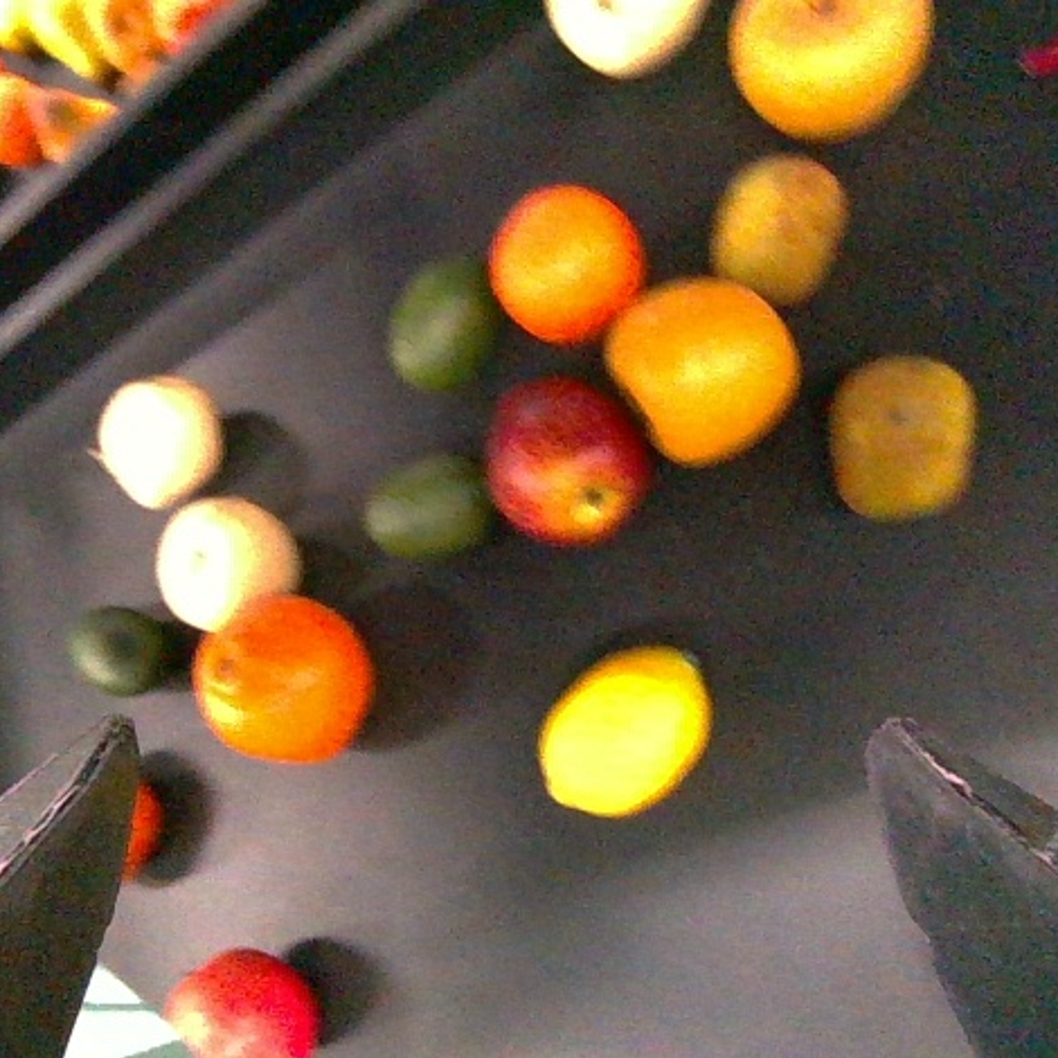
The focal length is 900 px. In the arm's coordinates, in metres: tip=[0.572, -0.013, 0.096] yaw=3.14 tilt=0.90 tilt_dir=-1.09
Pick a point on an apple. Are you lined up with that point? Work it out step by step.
Apple: at (566, 451)
Spot straight below the gripper: (834, 773)
Offset right in the picture ≈ -0.098 m
Offset up in the picture ≈ 0.147 m
Picture right, in the arm's axes = (cos(yaw), sin(yaw)) = (cos(3.14), sin(3.14)) = (-1.000, 0.002)
Picture up, in the arm's axes = (-sin(yaw), cos(yaw)) = (-0.002, -1.000)
Move = offset right * picture right + offset up * picture up = -0.098 * (-1.000, 0.002) + 0.147 * (-0.002, -1.000) = (0.098, -0.147) m
Goal = tip + move = (0.572, -0.013) + (0.098, -0.147) = (0.670, -0.160) m
Length of the move = sqrt(0.098^2 + (-0.147)^2) = 0.177 m
Lined up (within 0.02 m)? 0.177 >= 0.02, so no
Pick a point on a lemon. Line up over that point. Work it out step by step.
Lemon: at (626, 732)
Spot straight below the gripper: (834, 773)
Offset right in the picture ≈ -0.077 m
Offset up in the picture ≈ 0.016 m
Picture right, in the arm's axes = (cos(yaw), sin(yaw)) = (cos(3.14), sin(3.14)) = (-1.000, 0.002)
Picture up, in the arm's axes = (-sin(yaw), cos(yaw)) = (-0.002, -1.000)
Move = offset right * picture right + offset up * picture up = -0.077 * (-1.000, 0.002) + 0.016 * (-0.002, -1.000) = (0.077, -0.016) m
Goal = tip + move = (0.572, -0.013) + (0.077, -0.016) = (0.649, -0.029) m
Length of the move = sqrt(0.077^2 + (-0.016)^2) = 0.079 m
Lined up before the move (within 0.02 m)? 0.079 >= 0.02, so no
